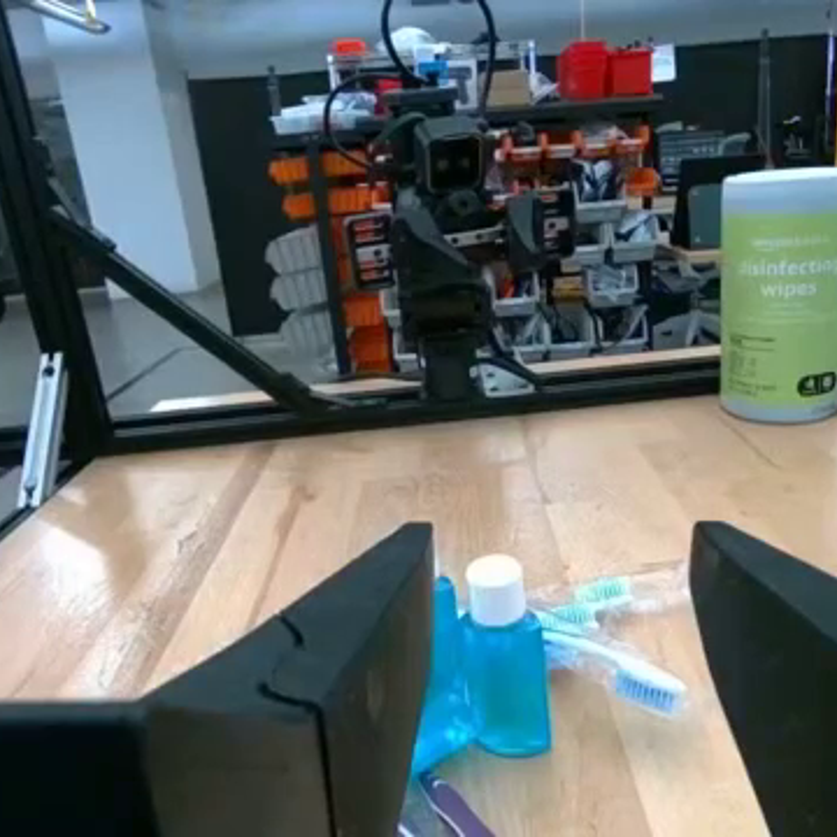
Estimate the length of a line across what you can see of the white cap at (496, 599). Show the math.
True size ≈ 2.7 cm
Edges: (492, 557), (500, 626)
Size in pixels = √((500 - 492)² + (626 - 557)²) = 69 px
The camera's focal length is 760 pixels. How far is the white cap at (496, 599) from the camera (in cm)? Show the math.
Distance = focal length × true size / size in pixels = 760 × 2.7 / 69 = 29.7 cm
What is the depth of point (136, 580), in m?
0.501
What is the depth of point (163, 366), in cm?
394.8
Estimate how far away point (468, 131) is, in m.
0.566
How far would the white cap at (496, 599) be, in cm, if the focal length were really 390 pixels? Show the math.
Distance = focal length × true size / size in pixels = 390 × 2.7 / 69 = 15.3 cm
